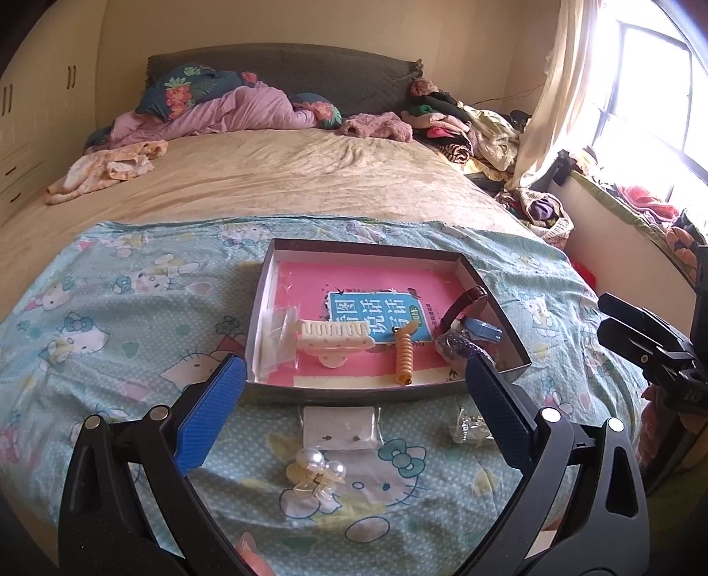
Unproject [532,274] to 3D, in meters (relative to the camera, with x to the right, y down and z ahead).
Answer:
(0.351, -0.017, 0.451)

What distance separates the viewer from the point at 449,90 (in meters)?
1.855

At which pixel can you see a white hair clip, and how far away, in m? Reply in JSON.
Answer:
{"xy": [334, 339], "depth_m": 0.249}

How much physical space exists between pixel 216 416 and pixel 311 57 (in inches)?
85.99

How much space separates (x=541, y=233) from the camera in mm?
1294

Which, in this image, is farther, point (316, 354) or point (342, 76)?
point (342, 76)

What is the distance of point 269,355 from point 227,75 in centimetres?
160.3

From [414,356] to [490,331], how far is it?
0.097 metres

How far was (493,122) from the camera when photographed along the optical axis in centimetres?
151.7

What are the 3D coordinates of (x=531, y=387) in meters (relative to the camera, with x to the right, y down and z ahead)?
(0.227, 0.134, 0.275)

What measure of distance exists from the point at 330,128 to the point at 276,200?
107.7cm

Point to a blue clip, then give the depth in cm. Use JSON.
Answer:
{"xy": [485, 331], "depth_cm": 29.1}

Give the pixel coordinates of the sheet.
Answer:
(111, 337)

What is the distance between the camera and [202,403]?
0.223 ft

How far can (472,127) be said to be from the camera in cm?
153.8

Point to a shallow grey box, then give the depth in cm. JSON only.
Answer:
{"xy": [390, 392], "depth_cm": 22.0}

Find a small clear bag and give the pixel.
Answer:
(469, 426)

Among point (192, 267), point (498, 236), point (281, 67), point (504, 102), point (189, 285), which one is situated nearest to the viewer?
point (189, 285)

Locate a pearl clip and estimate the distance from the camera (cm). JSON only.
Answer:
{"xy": [317, 470], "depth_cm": 16.9}

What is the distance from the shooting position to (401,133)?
53.60 inches

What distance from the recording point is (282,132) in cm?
120.3

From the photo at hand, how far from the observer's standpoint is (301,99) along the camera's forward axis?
1.270 m
